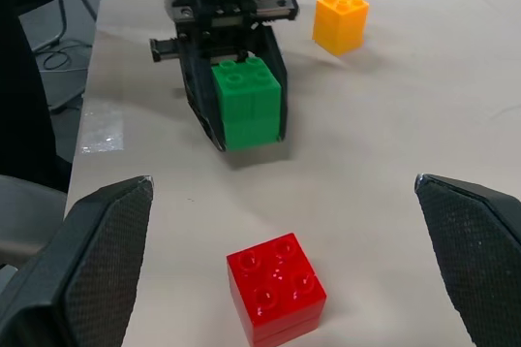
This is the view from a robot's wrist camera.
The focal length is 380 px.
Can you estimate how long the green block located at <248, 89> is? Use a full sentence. At full length, the green block located at <248, 89> measures close to 45 mm.
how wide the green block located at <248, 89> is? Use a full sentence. The physical width of the green block located at <248, 89> comes out to 32 mm.
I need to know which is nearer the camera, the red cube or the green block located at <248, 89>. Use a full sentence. From the camera's viewpoint, the closer of the red cube and the green block located at <248, 89> is the red cube.
